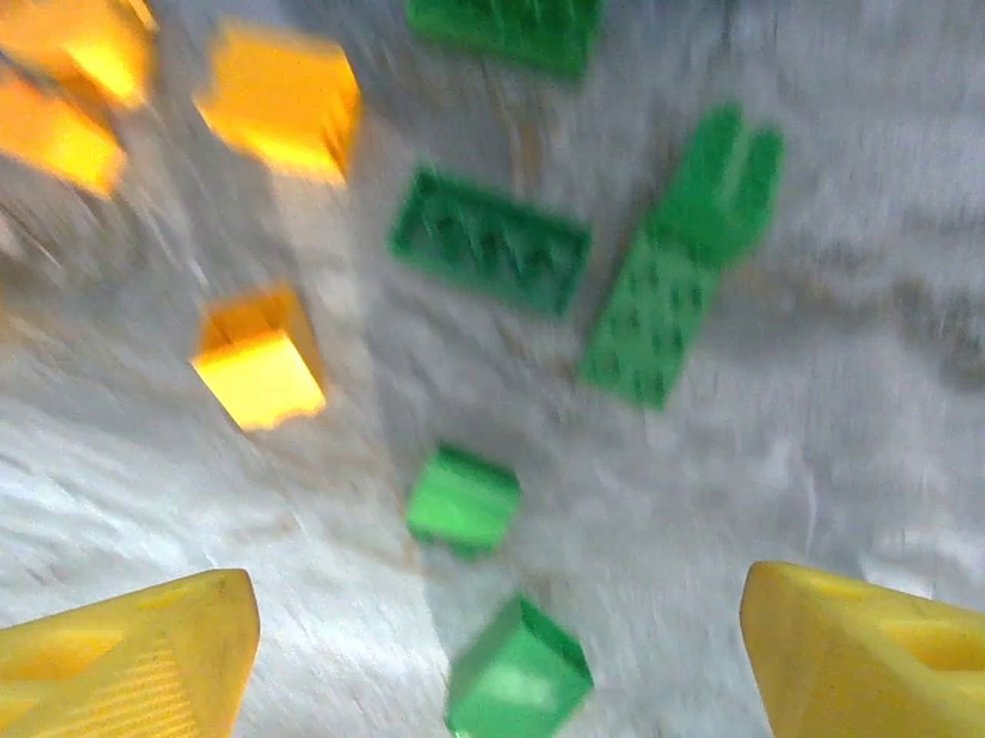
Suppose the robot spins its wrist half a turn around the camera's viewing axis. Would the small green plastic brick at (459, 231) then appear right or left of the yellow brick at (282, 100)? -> left
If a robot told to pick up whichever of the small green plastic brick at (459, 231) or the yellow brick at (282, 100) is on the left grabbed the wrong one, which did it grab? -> the small green plastic brick
